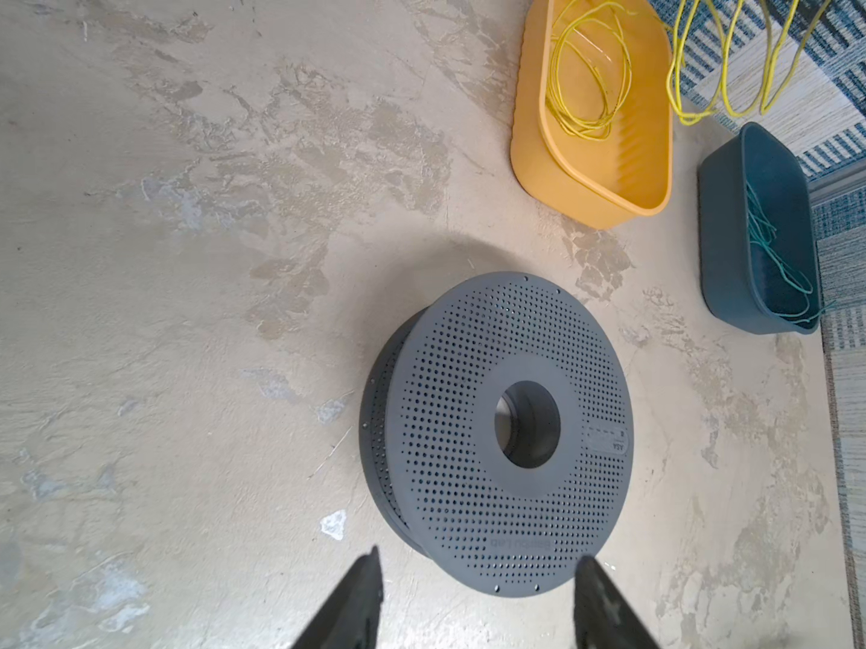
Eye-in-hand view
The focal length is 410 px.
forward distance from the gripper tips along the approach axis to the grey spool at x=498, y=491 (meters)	0.130
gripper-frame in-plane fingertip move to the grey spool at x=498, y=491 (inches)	right by 0.6; down by 4.0
